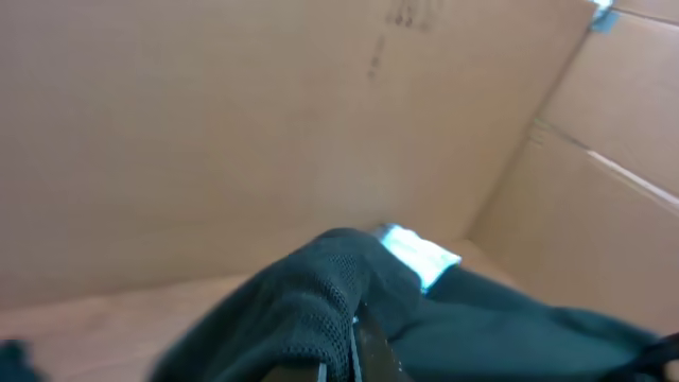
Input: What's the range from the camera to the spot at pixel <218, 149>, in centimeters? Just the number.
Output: 60.8
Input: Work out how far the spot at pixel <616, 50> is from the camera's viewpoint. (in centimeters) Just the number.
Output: 83.0
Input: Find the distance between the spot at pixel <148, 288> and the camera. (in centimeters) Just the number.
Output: 75.0
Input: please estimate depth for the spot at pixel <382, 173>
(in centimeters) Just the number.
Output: 84.7
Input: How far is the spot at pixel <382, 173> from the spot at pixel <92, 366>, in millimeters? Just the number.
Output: 690
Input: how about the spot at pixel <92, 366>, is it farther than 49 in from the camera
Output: No.
